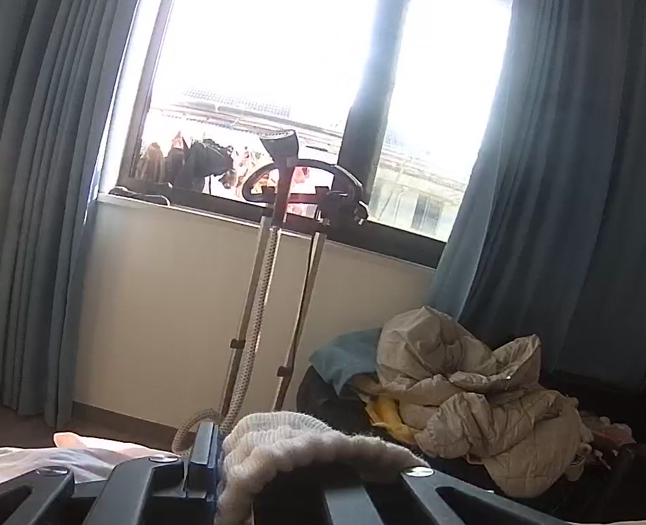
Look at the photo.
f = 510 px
Question: From where this photo was taken, how far away is pixel <367, 259> (m)?
Answer: The camera is 1.73 m from pixel <367, 259>.

Question: Estimate depth: pixel <68, 222>. (Unit: m)
Answer: The camera is 1.50 m from pixel <68, 222>.

Question: what is distance of pixel <409, 493> to the camera
(Unit: m)
Answer: Around 0.09 m.

Question: From pixel <409, 493>, how far is pixel <183, 322> (m)?
Answer: It's about 1.66 m.

